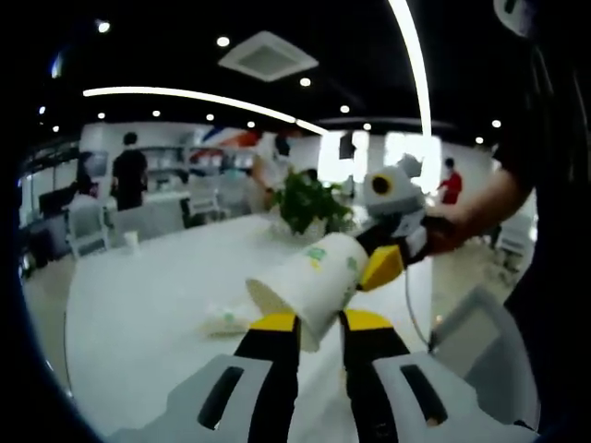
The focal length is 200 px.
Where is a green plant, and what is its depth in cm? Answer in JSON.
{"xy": [305, 200], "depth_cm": 80.6}
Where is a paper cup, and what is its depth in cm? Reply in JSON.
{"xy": [312, 285], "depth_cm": 11.5}
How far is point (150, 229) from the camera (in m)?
0.791
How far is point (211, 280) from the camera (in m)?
0.530
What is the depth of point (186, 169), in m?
3.904
